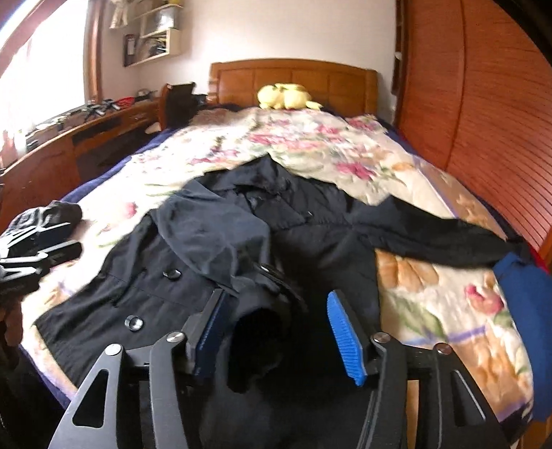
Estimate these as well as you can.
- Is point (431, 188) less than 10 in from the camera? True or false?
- false
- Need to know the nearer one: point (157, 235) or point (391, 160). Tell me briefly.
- Looks like point (157, 235).
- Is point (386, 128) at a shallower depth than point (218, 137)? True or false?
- false
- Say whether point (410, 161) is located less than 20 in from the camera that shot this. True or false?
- false
